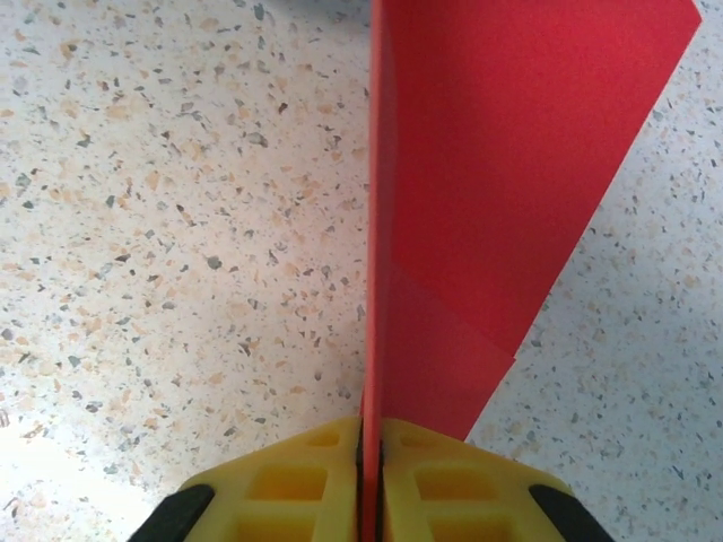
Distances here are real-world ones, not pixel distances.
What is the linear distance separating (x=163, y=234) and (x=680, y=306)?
16.5 centimetres

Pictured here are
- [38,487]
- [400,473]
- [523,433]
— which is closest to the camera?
[400,473]

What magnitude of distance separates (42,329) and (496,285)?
0.410ft

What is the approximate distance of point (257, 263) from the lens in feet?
0.399

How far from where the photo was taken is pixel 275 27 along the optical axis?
0.423 ft

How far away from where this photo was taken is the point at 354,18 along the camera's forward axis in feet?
0.440

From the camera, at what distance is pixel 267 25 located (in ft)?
0.421

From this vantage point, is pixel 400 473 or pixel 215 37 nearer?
pixel 400 473

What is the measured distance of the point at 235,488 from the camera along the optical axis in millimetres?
62

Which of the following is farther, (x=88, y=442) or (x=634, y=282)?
(x=634, y=282)

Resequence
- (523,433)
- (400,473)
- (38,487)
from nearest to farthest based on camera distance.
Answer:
(400,473) → (38,487) → (523,433)

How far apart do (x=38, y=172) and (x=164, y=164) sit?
30mm

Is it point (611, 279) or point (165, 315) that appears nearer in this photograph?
point (165, 315)

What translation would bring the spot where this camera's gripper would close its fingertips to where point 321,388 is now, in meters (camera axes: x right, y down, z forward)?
(-0.013, -0.003, 0.029)

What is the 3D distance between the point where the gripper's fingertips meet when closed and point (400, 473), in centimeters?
2.8

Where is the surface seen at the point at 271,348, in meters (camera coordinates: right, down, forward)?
(-0.025, 0.020, 0.120)

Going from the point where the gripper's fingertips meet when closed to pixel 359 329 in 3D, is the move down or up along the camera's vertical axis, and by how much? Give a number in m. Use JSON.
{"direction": "up", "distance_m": 0.019}

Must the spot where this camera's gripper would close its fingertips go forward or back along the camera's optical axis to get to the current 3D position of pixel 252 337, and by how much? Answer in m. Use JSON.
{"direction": "forward", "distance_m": 0.027}

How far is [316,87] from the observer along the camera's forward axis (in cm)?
13.0

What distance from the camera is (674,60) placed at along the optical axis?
15.6cm

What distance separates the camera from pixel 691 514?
0.142 metres

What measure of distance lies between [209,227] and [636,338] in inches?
5.43

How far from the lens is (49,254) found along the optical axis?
0.111 m

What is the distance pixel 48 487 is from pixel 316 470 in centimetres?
8.2

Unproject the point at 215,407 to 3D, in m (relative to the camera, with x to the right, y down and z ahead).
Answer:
(-0.039, 0.035, 0.116)

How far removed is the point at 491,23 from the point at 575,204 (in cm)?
6.3

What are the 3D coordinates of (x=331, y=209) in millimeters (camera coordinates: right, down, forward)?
(-9, -19, 127)
